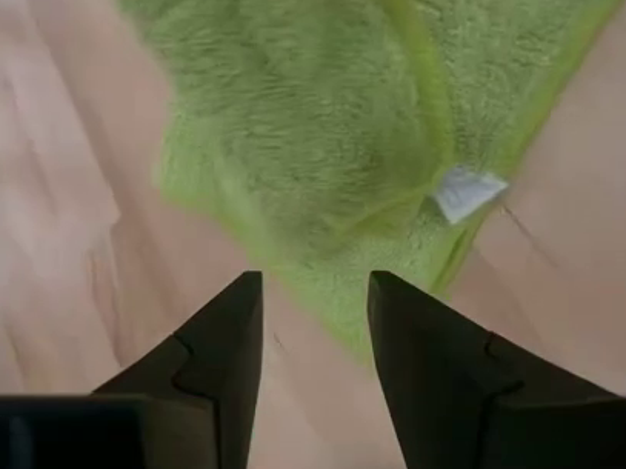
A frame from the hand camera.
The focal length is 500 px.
Question: I need to center on the mid-green towel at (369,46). Shift left or right?
Answer: right

Question: In end-effector terms, how much left/right and up/down until the tool tip points at the white tag?
Answer: right by 5.1 cm / up by 0.3 cm

Question: Tool frame: the mid-green towel's up/down offset from the tool axis?
Answer: up by 4.6 cm

Question: How much further along its pointing direction must the tool tip go to reach the level of the white tag?
Answer: 5.6 cm

